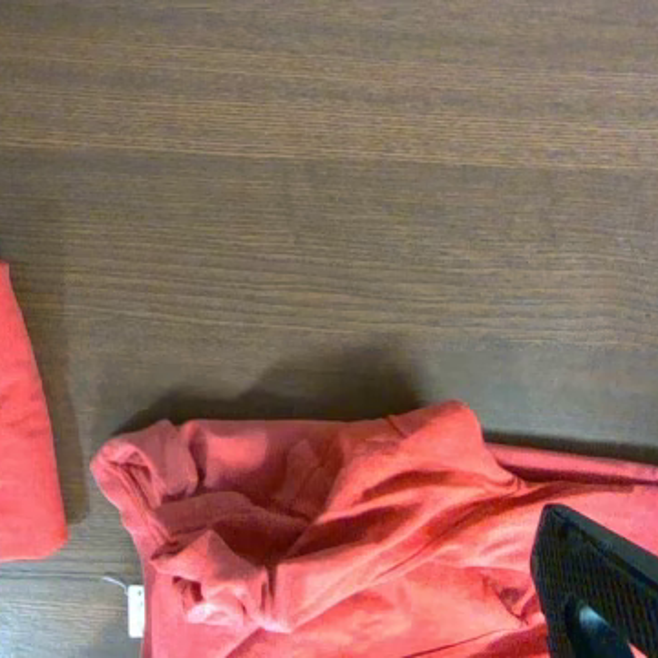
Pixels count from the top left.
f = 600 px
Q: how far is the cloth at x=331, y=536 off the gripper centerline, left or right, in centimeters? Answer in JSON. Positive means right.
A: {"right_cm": 3.4}
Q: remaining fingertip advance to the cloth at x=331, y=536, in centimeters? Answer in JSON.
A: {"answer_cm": 15.7}
